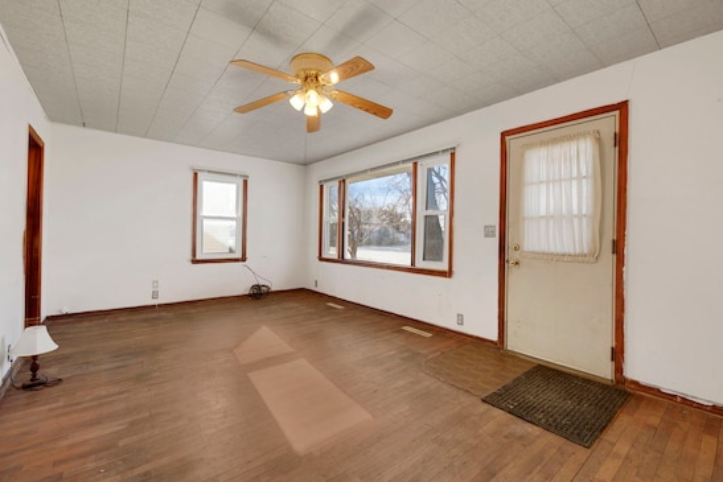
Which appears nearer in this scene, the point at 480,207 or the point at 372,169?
the point at 480,207

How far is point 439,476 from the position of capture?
1.65 metres

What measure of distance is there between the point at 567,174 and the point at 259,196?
4.89 meters

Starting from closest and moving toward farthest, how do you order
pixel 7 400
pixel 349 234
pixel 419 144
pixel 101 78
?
pixel 7 400
pixel 101 78
pixel 419 144
pixel 349 234

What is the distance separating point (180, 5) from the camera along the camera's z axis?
1910 mm

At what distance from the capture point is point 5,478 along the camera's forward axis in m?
1.56

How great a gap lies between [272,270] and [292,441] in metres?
4.55

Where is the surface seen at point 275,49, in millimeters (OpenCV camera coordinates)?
(-652, -1455, 2351)

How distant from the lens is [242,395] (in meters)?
2.40

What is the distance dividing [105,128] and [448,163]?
4.71 meters

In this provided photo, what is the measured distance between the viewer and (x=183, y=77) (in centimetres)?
282

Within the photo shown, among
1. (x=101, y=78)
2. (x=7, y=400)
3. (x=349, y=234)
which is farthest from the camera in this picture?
(x=349, y=234)

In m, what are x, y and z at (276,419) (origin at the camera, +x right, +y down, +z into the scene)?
(-0.55, 1.16, 2.12)

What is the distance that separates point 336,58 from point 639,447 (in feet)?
10.7

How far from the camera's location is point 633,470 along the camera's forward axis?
1.72 metres

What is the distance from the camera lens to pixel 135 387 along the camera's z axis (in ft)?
8.09

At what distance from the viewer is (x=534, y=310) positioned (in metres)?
3.14

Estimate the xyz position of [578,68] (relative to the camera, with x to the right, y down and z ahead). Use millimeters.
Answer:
(1830, -1470, 2661)

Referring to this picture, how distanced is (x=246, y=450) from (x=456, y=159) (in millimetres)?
3445

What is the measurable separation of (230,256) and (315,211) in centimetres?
177

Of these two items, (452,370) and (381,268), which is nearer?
(452,370)

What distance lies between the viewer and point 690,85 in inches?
90.0

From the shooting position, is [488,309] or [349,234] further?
[349,234]
